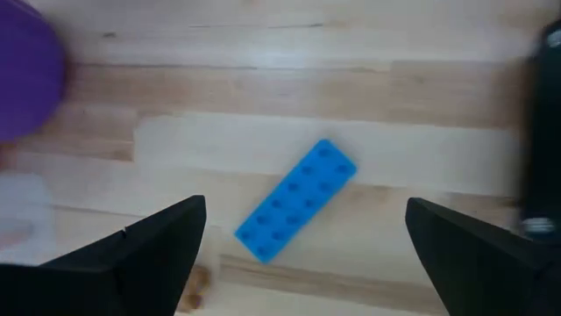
From the camera's view, would pushing the blue brick at x=324, y=170 on its left side make it slide toward the purple cup? Return JSON. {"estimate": "no"}
If the camera image is displayed rotated a half-turn, which side, right or left, would the blue brick at x=324, y=170 be on relative to the purple cup? Return JSON. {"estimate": "left"}
